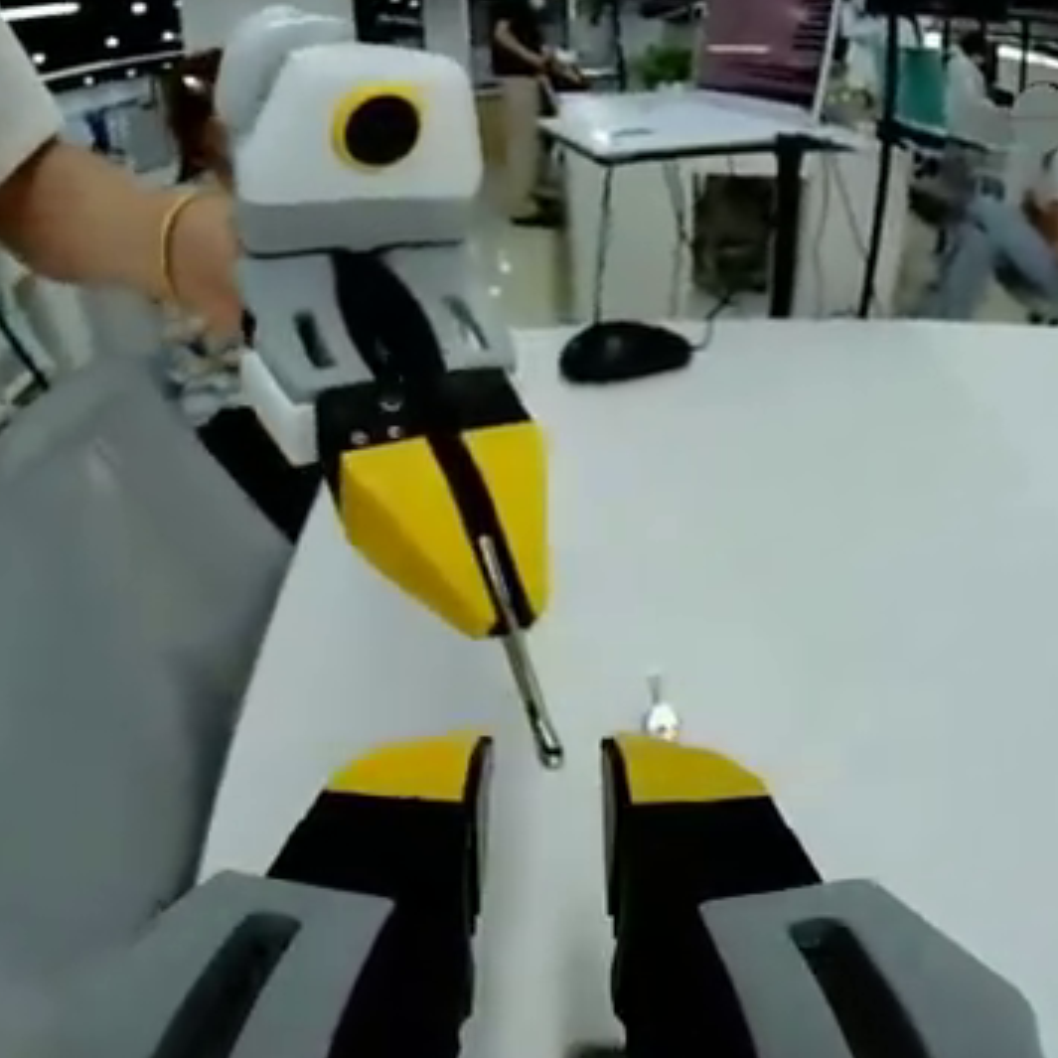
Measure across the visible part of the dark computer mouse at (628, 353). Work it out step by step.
True span ≈ 10.6 cm
Edge pixels: (561, 353), (689, 353)
Apparent span = 689 − 561 = 128 px
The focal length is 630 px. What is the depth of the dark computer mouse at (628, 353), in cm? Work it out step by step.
Depth = focal length × true span ÷ apparent span = 630 × 10.6 ÷ 128 = 52.2 cm
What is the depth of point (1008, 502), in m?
0.343
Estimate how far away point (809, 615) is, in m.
0.297
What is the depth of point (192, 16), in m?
2.952
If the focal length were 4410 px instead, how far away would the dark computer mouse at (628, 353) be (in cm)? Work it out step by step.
Depth = focal length × true span ÷ apparent span = 4410 × 10.6 ÷ 128 = 365.2 cm
